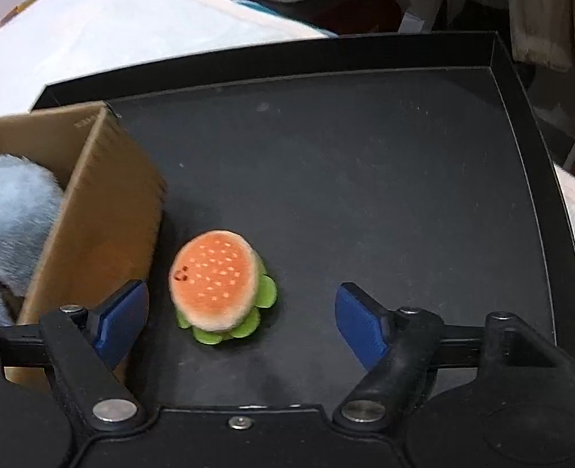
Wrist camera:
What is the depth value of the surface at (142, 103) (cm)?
35.3 centimeters
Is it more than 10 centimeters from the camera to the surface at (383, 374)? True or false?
false
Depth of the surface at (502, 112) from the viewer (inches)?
11.0 inches
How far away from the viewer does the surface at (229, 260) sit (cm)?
22.7 centimeters
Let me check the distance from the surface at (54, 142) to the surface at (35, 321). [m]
0.133 meters
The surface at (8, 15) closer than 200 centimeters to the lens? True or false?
true
